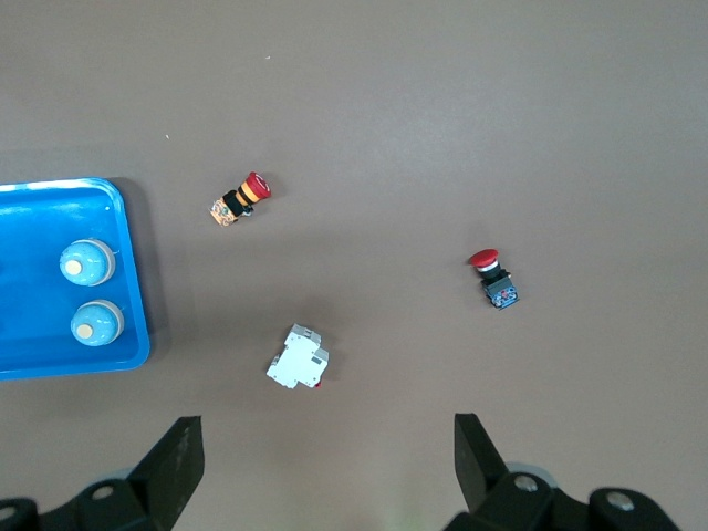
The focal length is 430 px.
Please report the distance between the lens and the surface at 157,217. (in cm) 58.3
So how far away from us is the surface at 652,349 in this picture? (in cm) 62.1
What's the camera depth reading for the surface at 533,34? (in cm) 53.6
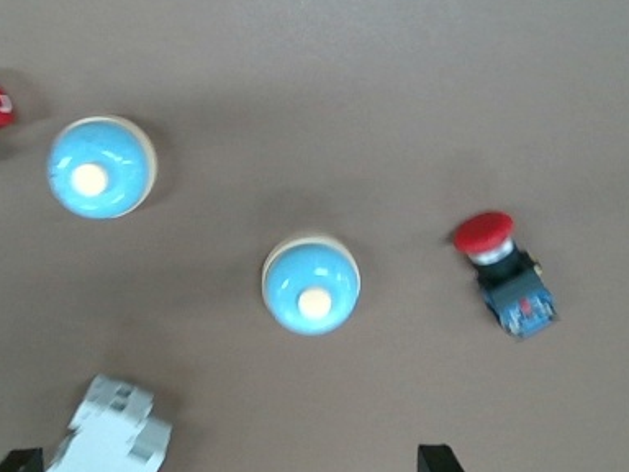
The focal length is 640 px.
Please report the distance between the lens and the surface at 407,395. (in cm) 45.6
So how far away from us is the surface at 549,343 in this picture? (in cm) 45.0
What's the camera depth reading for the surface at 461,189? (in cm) 41.3
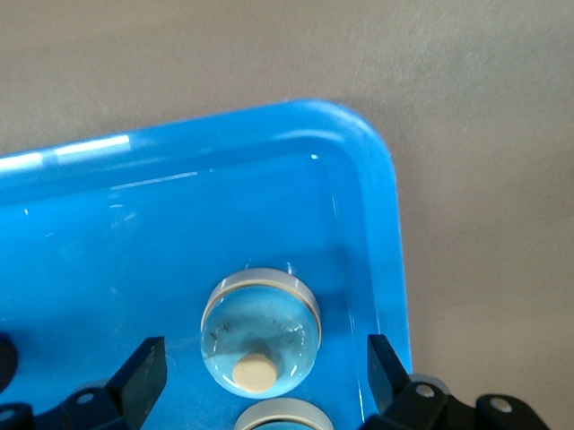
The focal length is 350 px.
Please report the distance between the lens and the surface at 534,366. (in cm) 20.5
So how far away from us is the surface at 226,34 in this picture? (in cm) 15.6
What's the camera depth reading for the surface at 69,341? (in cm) 20.6
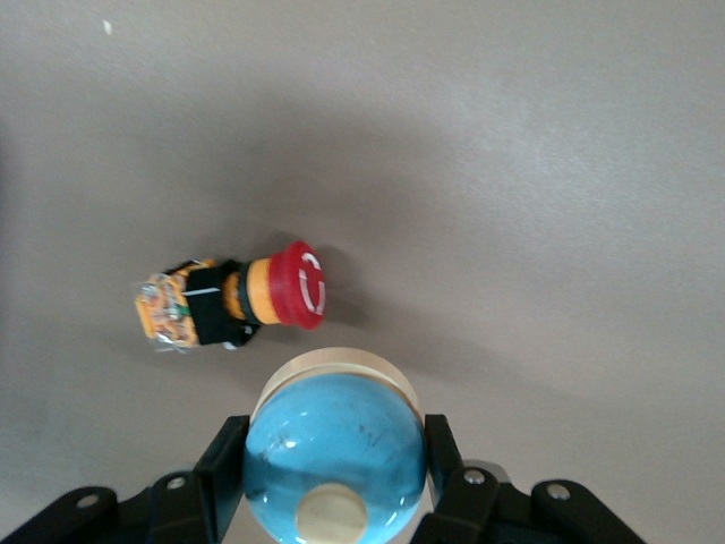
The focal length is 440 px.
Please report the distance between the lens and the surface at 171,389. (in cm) 23.6
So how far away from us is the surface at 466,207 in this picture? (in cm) 19.6
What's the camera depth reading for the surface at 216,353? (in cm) 22.7
